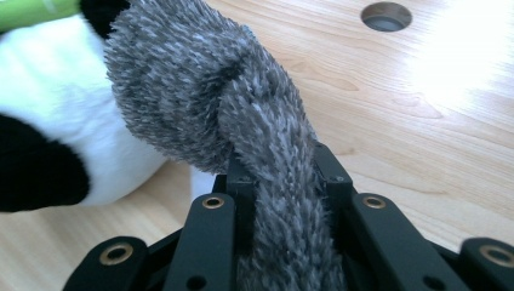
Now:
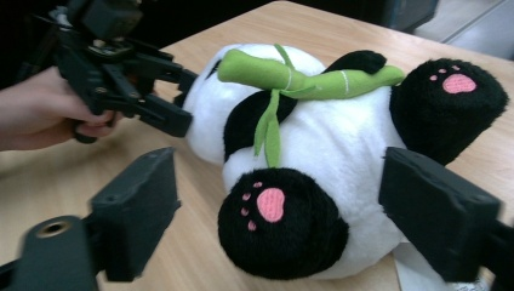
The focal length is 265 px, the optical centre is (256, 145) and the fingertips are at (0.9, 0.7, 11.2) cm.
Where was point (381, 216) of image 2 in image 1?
[110, 128]
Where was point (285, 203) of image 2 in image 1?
out of view
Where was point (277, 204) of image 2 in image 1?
out of view
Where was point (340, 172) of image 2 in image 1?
[37, 97]
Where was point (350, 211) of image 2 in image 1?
[65, 132]
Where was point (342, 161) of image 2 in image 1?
[36, 84]
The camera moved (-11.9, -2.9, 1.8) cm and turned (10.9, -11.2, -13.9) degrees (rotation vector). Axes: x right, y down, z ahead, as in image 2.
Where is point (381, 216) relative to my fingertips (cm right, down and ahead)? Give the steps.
Match in image 1: (110, 128)
Lens distortion: small
With the camera's turn undone = (110, 128) rotated by (-10.9, 11.2, 13.9) degrees = (174, 152)
Parallax in x = 174 - 381 = -207 px
Pixels from centre = 174 - 256 = -82 px
Depth = (focal length * move right - pixels from centre * move ahead) / parallax = (265 * (-11.9) - (-82) * 1.8) / (-207) = (-3153.5 - (-147.6)) / (-207) = -3005.9 / (-207) = 14.5 cm
Right of the camera = (x - centre x) * depth / focal length = (381 - 256) * 14.5 / 265 = 6.8 cm
Down from the camera = (y - centre y) * depth / focal length = (216 - 145) * 14.5 / 265 = 3.9 cm
From the fingertips = (right, down, depth) - fingertips = (6.8, 3.9, 14.5) - (0.9, 0.7, 11.2) = (5.9, 3.2, 3.3) cm
Between the fingers? no
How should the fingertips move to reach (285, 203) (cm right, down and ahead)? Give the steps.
Match in image 1: out of view, so can't triangulate
Estimated depth ≈ 11.3 cm
Right of the camera = (x - centre x) * depth / focal length = (285 - 256) * 11.3 / 265 = 1.2 cm
Down from the camera = (y - centre y) * depth / focal length = (203 - 145) * 11.3 / 265 = 2.5 cm
From the fingertips = (right, down, depth) - fingertips = (1.2, 2.5, 11.3) - (0.9, 0.7, 11.2) = (0.3, 1.8, 0.1) cm
Between the fingers? maybe
